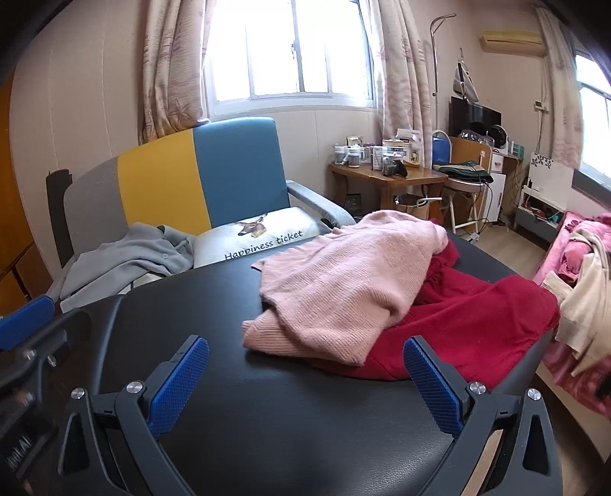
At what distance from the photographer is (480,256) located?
0.447 m

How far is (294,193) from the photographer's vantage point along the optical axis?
0.975 metres

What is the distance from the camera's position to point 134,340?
0.331 m

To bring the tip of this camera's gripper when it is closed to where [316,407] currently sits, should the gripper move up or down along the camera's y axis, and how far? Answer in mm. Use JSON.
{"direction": "down", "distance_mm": 124}

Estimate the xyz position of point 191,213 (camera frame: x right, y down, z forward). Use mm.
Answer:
(-473, -225, 889)

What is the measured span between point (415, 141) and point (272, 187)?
0.898m

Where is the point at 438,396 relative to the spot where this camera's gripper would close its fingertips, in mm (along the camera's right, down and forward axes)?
(51, 14, -59)

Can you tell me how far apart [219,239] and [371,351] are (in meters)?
0.674

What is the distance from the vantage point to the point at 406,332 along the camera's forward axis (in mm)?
281

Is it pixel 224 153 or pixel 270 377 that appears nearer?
pixel 270 377

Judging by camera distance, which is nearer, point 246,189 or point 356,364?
point 356,364

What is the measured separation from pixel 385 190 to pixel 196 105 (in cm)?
94.7

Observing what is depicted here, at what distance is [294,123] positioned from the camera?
1160mm

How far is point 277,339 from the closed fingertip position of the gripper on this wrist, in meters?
0.172

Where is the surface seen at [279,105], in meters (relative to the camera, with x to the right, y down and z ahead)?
(-0.141, -0.918, 1.099)

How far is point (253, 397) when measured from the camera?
0.250 meters

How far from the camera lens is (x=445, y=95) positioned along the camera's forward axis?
1.341 metres

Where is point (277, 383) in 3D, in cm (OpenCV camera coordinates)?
(-3.3, 14.5, 26.6)

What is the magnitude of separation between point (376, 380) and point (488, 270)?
373 millimetres

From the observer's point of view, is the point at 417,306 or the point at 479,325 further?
the point at 417,306

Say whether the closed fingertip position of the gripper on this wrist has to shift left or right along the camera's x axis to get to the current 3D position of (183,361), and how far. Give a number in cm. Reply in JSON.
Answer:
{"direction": "left", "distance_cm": 5.3}

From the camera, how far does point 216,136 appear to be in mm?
843

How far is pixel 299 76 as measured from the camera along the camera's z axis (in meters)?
1.062

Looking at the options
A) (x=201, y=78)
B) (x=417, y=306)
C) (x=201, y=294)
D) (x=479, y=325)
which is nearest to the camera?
(x=479, y=325)

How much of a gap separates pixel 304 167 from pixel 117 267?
3.644 ft

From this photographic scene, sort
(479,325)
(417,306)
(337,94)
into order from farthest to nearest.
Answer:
(337,94)
(417,306)
(479,325)

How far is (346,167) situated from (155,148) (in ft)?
3.229
